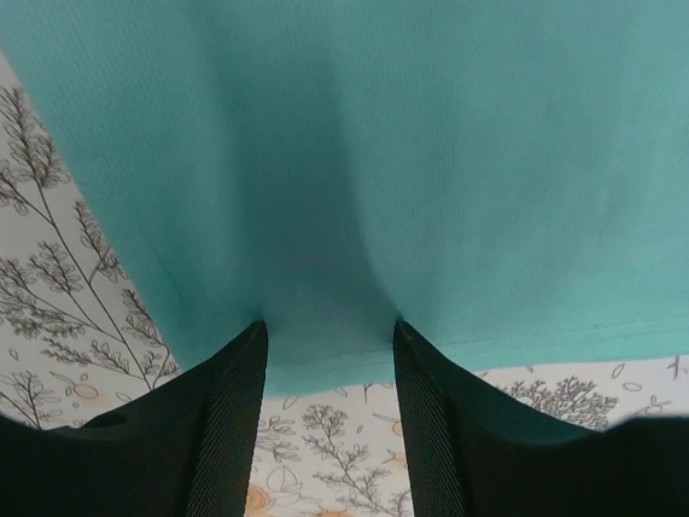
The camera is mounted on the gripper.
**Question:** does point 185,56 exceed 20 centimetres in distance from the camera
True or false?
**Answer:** false

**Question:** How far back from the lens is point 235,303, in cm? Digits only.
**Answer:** 14.3

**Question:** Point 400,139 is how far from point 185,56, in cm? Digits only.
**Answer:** 5.0

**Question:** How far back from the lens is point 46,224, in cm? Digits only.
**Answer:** 12.5

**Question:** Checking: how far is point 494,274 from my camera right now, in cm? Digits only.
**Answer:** 13.6

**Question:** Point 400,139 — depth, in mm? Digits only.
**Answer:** 111

